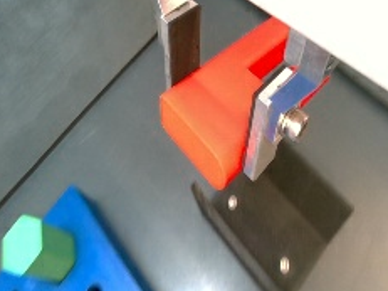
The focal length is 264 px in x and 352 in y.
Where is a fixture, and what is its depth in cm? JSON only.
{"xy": [279, 214], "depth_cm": 29.6}
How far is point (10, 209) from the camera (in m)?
0.362
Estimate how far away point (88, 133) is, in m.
0.377
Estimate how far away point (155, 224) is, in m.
0.323
